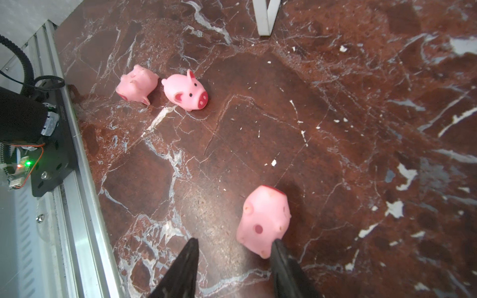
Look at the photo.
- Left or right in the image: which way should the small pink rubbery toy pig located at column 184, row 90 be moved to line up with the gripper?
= right
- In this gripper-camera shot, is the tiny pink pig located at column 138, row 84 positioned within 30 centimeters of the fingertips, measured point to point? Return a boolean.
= true
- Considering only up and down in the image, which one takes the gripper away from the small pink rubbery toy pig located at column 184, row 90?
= down
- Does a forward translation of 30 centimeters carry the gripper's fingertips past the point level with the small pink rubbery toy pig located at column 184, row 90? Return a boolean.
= true
